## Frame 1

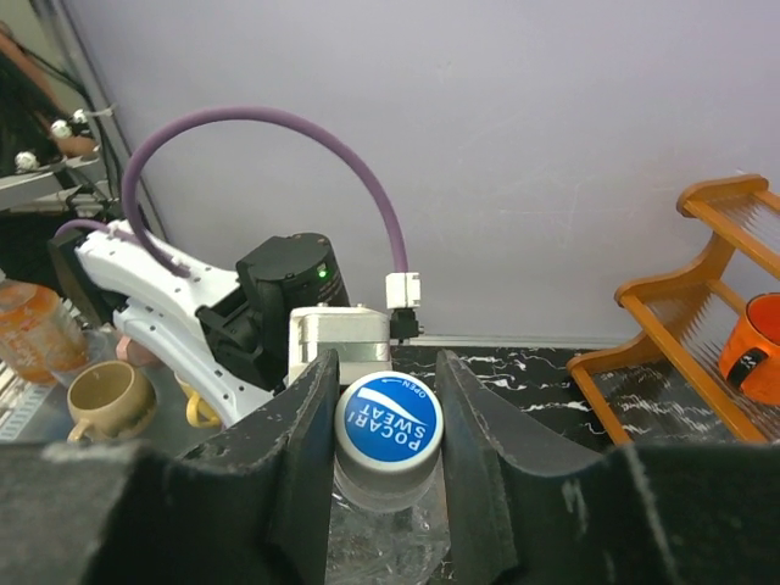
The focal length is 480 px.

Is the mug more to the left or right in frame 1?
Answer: Right.
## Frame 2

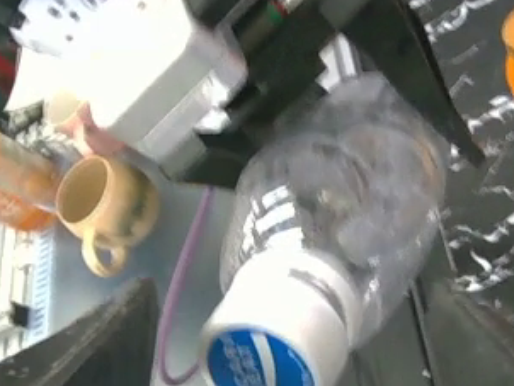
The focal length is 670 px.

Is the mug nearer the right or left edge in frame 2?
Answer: Left.
